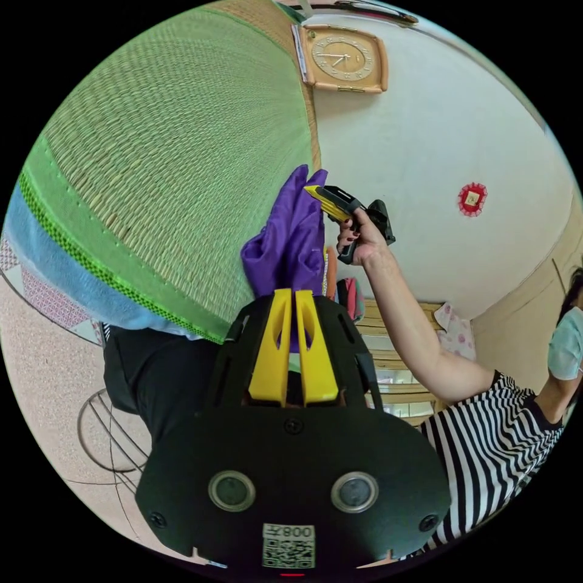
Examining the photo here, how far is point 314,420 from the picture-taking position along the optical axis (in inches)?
1.89

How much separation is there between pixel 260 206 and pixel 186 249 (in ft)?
0.463

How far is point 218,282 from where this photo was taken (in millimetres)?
125

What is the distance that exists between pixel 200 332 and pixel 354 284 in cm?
154.4

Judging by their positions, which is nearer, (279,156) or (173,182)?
(173,182)

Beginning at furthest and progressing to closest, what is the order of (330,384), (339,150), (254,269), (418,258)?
(418,258)
(339,150)
(254,269)
(330,384)

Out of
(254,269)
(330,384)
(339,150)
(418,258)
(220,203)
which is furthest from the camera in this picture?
(418,258)

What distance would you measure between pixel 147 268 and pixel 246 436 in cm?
8.4

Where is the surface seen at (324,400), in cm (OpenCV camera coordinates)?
(1.2, 4.2, 6.0)

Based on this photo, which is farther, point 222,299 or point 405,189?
point 405,189

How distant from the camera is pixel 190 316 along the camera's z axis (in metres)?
0.096

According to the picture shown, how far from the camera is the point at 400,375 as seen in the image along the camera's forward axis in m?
1.488

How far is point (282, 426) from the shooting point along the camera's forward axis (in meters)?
0.046

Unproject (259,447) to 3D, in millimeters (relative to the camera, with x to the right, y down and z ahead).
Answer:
(-11, 47, 40)

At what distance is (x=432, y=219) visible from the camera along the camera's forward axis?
0.819 meters

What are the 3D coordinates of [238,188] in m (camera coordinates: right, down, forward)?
(-0.053, -0.105, 0.142)

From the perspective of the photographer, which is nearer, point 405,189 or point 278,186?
point 278,186

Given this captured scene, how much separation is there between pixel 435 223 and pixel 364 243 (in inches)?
41.30

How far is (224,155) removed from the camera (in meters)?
0.109

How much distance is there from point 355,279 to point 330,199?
1359mm

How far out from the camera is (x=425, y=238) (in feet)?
3.201

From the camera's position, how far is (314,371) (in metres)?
0.069

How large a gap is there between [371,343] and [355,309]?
543 mm
